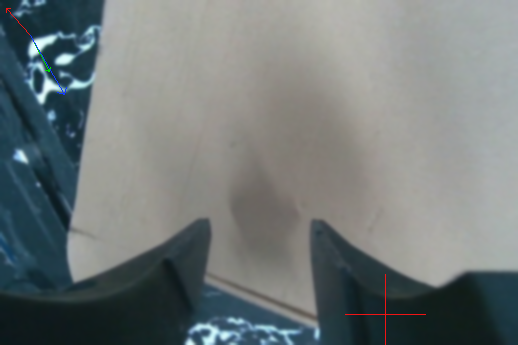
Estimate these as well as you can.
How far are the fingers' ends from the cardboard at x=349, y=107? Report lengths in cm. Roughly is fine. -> 7
